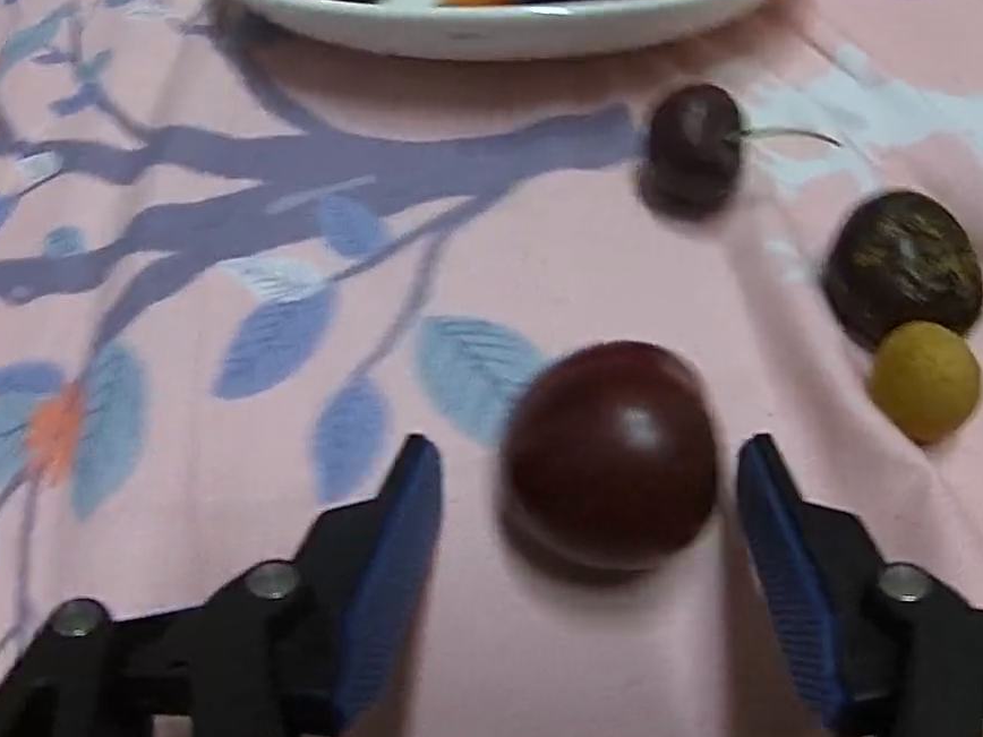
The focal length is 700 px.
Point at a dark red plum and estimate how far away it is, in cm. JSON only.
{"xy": [612, 453], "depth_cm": 10.6}
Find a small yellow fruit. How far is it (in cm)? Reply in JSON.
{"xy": [923, 379], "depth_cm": 13.4}
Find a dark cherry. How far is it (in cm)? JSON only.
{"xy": [694, 142], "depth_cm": 16.6}
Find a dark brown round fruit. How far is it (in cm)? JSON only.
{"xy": [904, 263], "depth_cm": 14.8}
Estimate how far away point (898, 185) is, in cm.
19.2
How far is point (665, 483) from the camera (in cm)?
10.6
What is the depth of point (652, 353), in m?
0.12
